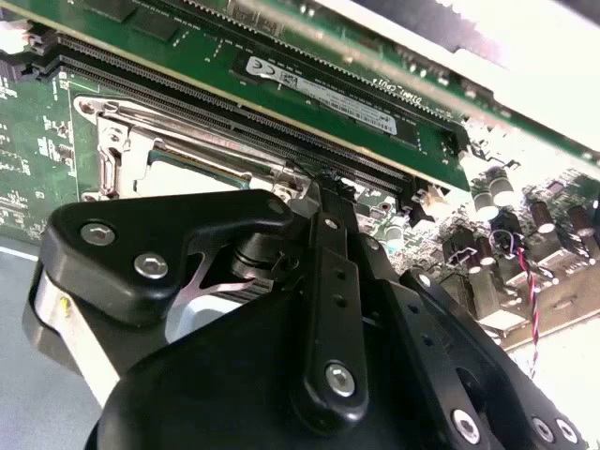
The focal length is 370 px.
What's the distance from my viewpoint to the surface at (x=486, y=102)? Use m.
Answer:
0.049 m
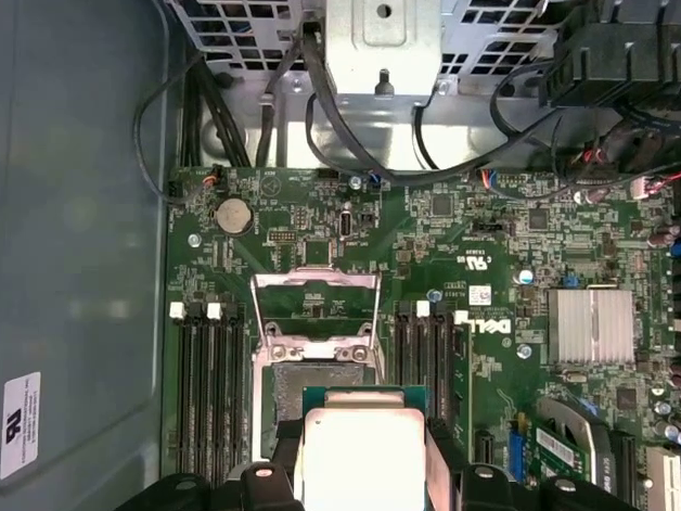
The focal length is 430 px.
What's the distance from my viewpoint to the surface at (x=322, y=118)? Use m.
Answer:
0.273 m
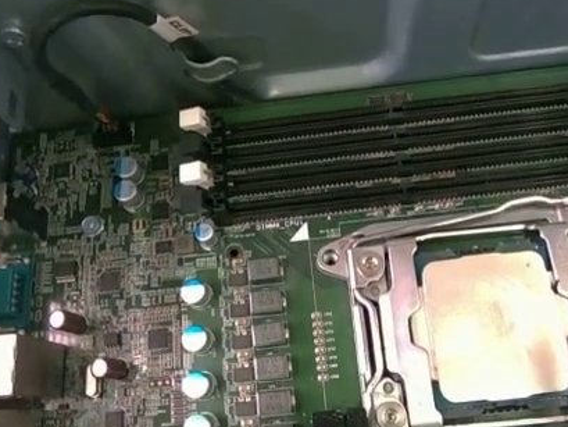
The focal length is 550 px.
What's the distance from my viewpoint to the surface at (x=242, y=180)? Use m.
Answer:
0.191 m
